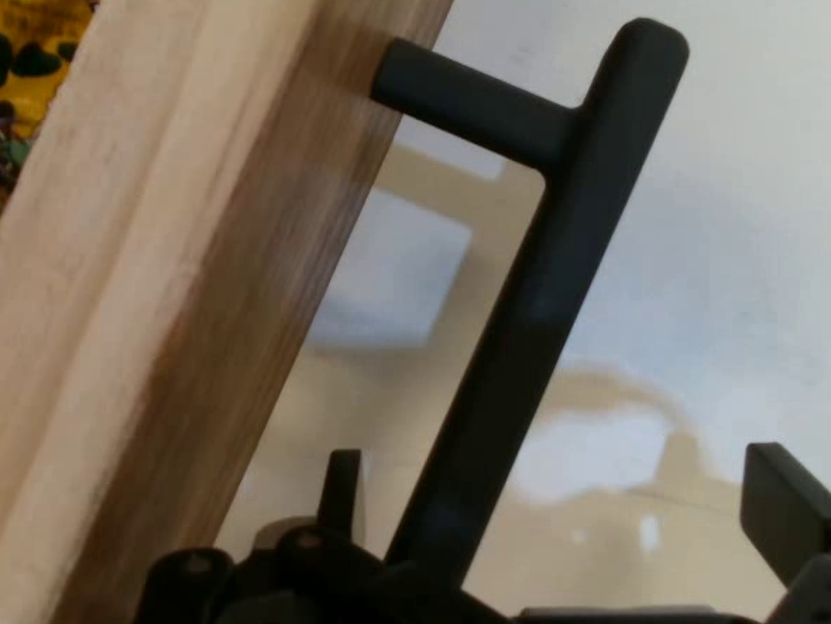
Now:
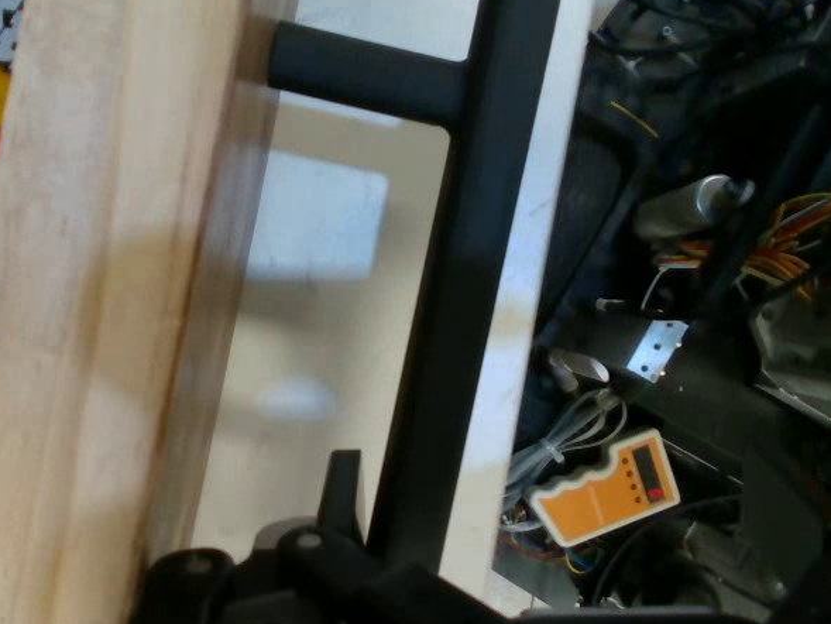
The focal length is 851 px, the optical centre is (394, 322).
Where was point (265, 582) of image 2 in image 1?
on the gripper
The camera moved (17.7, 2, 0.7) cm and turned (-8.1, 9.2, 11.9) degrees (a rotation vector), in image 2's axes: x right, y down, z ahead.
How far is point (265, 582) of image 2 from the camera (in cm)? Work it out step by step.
In image 1: it moves with the camera, so can't triangulate
Depth by eye ≈ 12.7 cm
